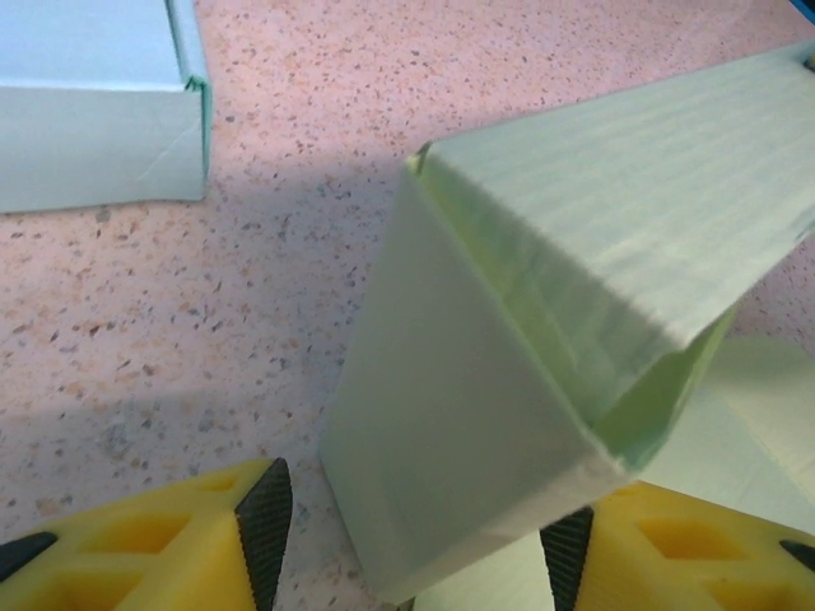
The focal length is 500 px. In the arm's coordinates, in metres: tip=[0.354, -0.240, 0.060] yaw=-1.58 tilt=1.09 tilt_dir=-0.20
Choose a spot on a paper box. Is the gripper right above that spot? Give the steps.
Paper box: at (510, 344)
Going straight down, the gripper lands at: (414, 486)
Error right in the picture ≈ -0.005 m (measured in the arm's xy plane; from this camera angle, the point appears right of the landing spot)
Error up in the picture ≈ 0.005 m
Picture right, in the arm's axes = (cos(yaw), sin(yaw)) = (cos(-1.58), sin(-1.58)) = (-0.009, -1.000)
Picture up, in the arm's axes = (-sin(yaw), cos(yaw)) = (1.000, -0.009)
Move = error right × picture right + error up × picture up = -0.005 × (-0.009, -1.000) + 0.005 × (1.000, -0.009) = (0.005, 0.005) m
Target = tip + move = (0.354, -0.240) + (0.005, 0.005) = (0.359, -0.235) m
Length of the move = √(0.005² + 0.005²) = 0.007 m
Lined up (within 0.02 m)? 0.007 < 0.02, so yes
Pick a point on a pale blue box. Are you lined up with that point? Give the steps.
Pale blue box: at (96, 108)
Going straight down, the gripper lands at: (414, 486)
Error right in the picture ≈ -0.085 m
Error up in the picture ≈ 0.089 m
Picture right, in the arm's axes = (cos(yaw), sin(yaw)) = (cos(-1.58), sin(-1.58)) = (-0.009, -1.000)
Picture up, in the arm's axes = (-sin(yaw), cos(yaw)) = (1.000, -0.009)
Move = error right × picture right + error up × picture up = -0.085 × (-0.009, -1.000) + 0.089 × (1.000, -0.009) = (0.090, 0.084) m
Target = tip + move = (0.354, -0.240) + (0.090, 0.084) = (0.444, -0.156) m
Length of the move = √(0.090² + 0.084²) = 0.123 m
Lined up (within 0.02 m)? 0.123 ≥ 0.02, so no
